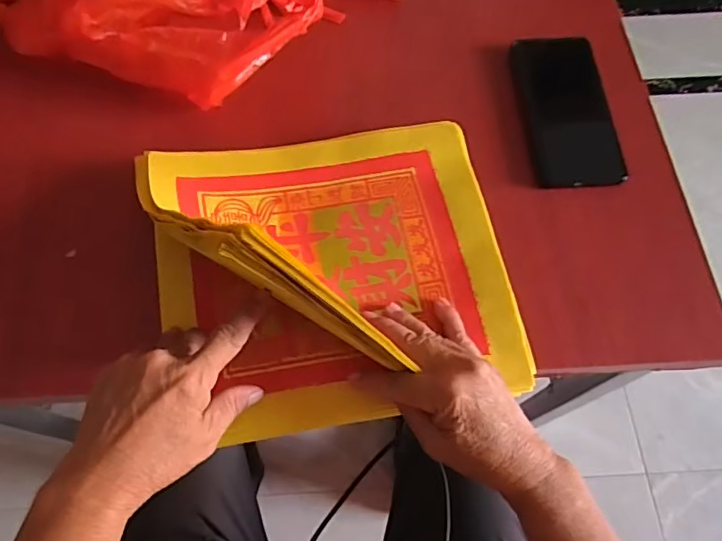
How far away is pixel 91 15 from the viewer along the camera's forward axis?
451 millimetres

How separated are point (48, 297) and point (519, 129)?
1.385ft

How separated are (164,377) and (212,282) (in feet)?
0.416

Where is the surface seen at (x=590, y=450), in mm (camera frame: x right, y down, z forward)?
(413, 327, 977)

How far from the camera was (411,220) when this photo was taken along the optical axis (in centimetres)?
43.1

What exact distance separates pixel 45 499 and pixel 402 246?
285mm

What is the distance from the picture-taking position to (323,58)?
1.708 feet

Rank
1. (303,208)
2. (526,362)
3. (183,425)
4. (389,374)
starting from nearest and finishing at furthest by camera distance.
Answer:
(183,425) → (389,374) → (526,362) → (303,208)

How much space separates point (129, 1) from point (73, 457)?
36.1cm

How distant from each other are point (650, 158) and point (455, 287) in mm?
222

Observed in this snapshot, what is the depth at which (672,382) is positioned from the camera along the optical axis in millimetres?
974

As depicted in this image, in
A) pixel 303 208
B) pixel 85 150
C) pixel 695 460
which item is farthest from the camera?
pixel 695 460

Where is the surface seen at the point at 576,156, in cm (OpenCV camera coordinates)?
(18.6, -9.8, 48.1)

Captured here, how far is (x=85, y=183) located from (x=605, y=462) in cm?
92.3

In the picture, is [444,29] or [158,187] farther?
[444,29]

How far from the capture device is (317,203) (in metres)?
0.437

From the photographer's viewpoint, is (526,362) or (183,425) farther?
(526,362)

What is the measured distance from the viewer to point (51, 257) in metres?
0.426

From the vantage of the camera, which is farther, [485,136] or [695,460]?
[695,460]

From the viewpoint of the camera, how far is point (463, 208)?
0.439 meters

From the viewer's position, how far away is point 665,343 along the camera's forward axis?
0.409 metres

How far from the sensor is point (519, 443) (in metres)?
0.332

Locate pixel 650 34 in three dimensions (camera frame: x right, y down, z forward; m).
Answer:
(0.685, -0.558, 1.341)
